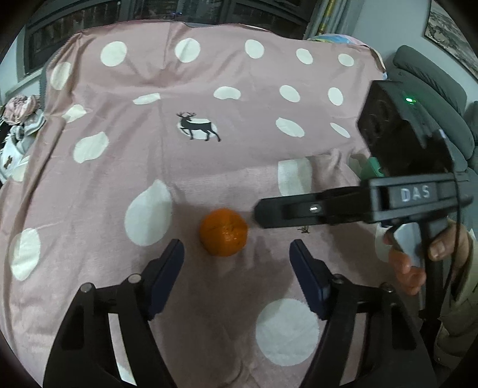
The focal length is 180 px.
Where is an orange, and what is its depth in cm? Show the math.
Pixel: (223, 231)
Endpoints: (204, 247), (242, 218)
Span in pixels = sqrt((242 - 204)^2 + (247 - 218)^2) = 48 px
Actual span ≈ 4.1 cm
Distance from the camera = focal length * actual span / span in pixels = 180 * 4.1 / 48 = 15.4 cm
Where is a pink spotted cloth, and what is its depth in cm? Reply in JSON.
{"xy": [115, 179], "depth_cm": 18.6}
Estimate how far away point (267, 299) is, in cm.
14.8
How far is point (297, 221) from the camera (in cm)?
10.0
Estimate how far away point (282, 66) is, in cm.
45.9
